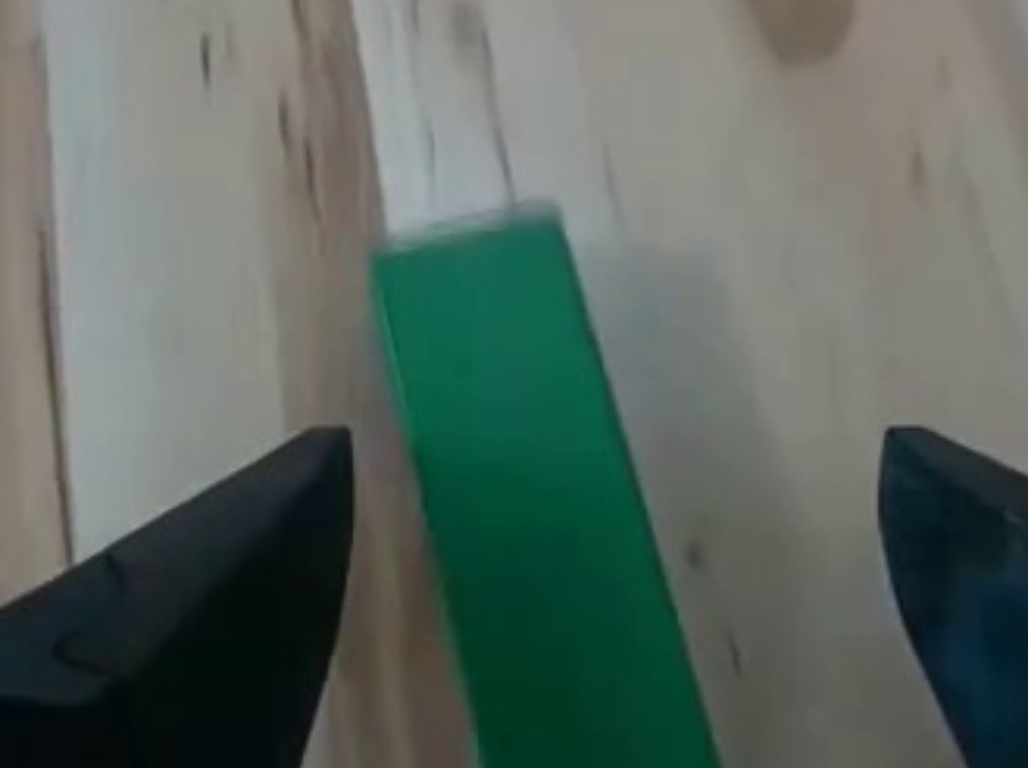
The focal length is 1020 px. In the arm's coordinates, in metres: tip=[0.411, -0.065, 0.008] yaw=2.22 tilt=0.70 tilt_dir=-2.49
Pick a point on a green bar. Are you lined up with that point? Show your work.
Green bar: pixel (523, 551)
Where the gripper would land, going straight down: (627, 482)
Offset right in the image ≈ -0.012 m
Offset up in the image ≈ -0.007 m
Image right, in the arm's axes = (cos(yaw), sin(yaw)) = (cos(2.22), sin(2.22)) = (-0.605, 0.797)
Image up, in the arm's axes = (-sin(yaw), cos(yaw)) = (-0.797, -0.605)
Move = offset right × image right + offset up × image up = -0.012 × (-0.605, 0.797) + (-0.007) × (-0.797, -0.605) = (0.013, -0.005) m
New position = tip + move = (0.411, -0.065) + (0.013, -0.005) = (0.424, -0.070) m
Length of the move = √(0.013² + (-0.005)²) = 0.014 m
Lined up (within 0.02 m)? 0.014 < 0.02, so yes
